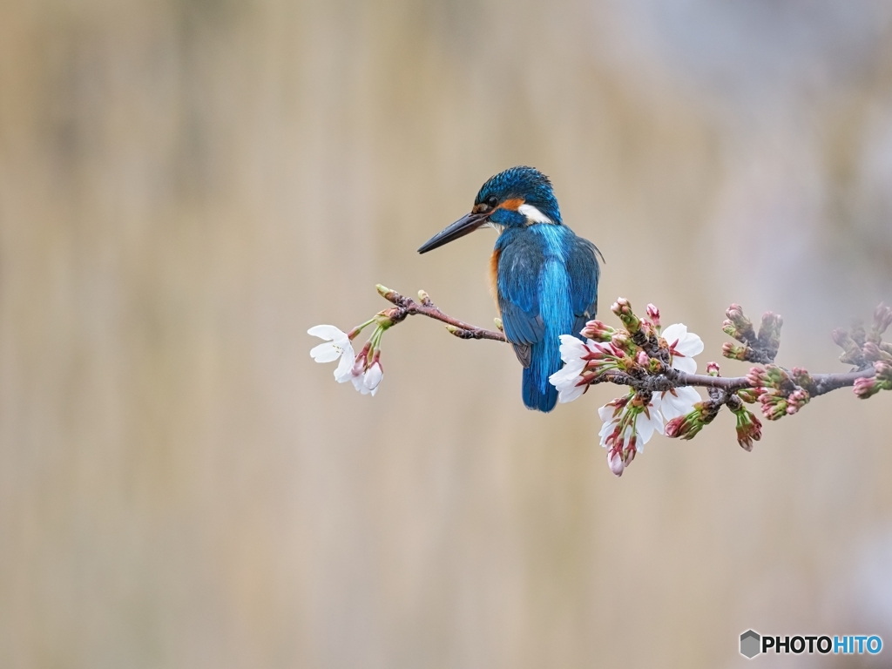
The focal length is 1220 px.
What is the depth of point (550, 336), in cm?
68.5
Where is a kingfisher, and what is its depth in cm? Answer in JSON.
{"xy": [532, 273], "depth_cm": 72.9}
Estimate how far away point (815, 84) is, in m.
0.930
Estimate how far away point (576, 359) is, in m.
0.556
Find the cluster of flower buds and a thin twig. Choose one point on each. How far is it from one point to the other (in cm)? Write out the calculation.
Cluster of flower buds: at (630, 362), depth ~ 53.6 cm
Thin twig: at (613, 378), depth ~ 54.6 cm
Offset in the image plane ~ 1.0 cm
Depth offset = 54.6 - 53.6 = 1.0 cm
Total distance = sqrt(offset in the image plane**2 + depth offset**2) = sqrt(1.0**2 + 1.0**2) = 1.4 cm
